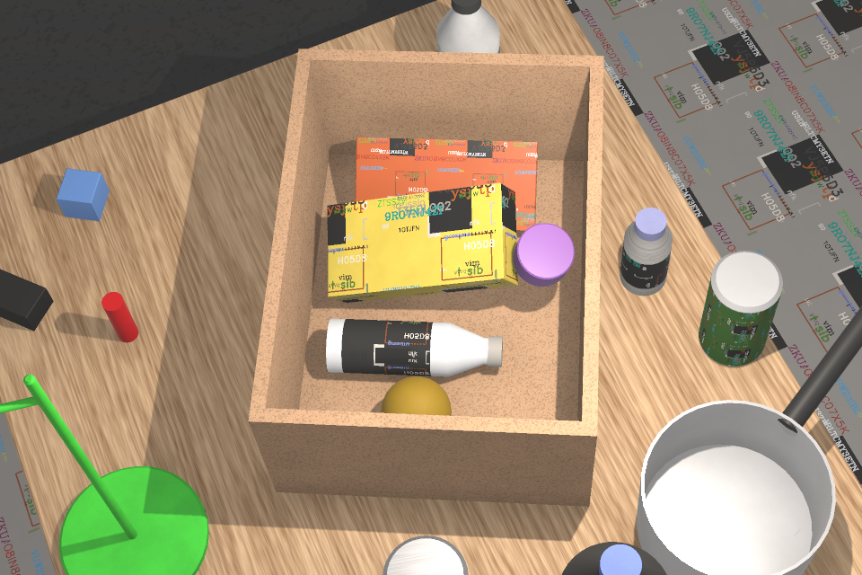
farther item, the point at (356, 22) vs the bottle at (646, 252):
the point at (356, 22)
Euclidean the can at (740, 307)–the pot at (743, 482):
17 centimetres
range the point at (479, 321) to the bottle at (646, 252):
18 centimetres
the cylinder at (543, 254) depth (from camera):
145 centimetres
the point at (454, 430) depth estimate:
131 centimetres
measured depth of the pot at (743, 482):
145 centimetres
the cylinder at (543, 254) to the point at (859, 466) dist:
92 centimetres
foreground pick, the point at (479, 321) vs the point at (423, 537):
the point at (423, 537)
